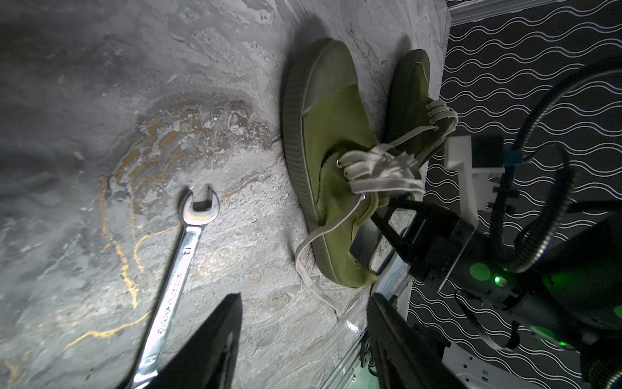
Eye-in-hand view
1. How far does the TCP still need to travel forward to reach the level of the green shoe at x=413, y=111, in cm? Roughly is fine. Tell me briefly.
29cm ahead.
2. Identify whether the green shoe at x=413, y=111 is left or right of the gripper in the image. Tell me briefly.
Pretty sure it's right.
3. How much higher or lower than the tool line is the green shoe at x=413, y=111, as seen by the wrist camera, in cm? Roughly is fine. Tell me briefly.
A correction of 3cm up.
